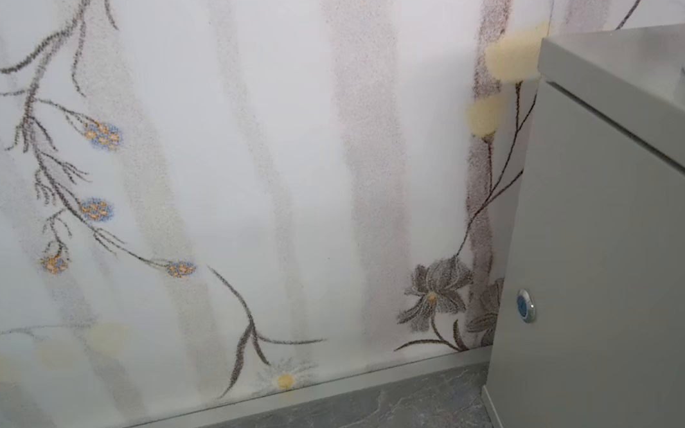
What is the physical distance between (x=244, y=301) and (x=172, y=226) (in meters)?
0.104

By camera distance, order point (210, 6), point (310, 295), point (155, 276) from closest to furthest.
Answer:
point (210, 6), point (155, 276), point (310, 295)

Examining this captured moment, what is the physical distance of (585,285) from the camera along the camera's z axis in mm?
250

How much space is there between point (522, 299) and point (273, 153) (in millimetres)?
238

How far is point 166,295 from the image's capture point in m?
0.431

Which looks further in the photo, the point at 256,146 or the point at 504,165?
the point at 504,165

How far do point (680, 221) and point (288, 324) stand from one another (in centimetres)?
38.1

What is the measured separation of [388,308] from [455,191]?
5.93 inches

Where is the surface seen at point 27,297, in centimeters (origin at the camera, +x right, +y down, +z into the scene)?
(-28.2, 7.2, 40.3)

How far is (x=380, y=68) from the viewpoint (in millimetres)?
367

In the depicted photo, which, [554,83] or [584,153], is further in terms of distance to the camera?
[554,83]

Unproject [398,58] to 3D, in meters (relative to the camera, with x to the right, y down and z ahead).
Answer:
(0.048, -0.119, 0.366)

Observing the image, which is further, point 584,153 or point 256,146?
point 256,146

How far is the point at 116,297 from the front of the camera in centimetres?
42.1

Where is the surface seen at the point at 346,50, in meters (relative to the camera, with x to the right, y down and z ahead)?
(0.005, -0.120, 0.356)

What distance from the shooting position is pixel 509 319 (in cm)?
36.9

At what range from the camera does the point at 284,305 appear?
0.463 meters

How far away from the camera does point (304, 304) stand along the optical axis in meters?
0.468

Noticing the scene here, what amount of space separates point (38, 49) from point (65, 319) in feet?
0.754

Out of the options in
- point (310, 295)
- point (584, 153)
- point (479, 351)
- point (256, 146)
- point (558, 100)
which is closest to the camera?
point (584, 153)

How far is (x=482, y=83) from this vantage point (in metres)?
0.389

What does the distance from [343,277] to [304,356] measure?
4.46 inches

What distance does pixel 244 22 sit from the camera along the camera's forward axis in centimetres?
33.4
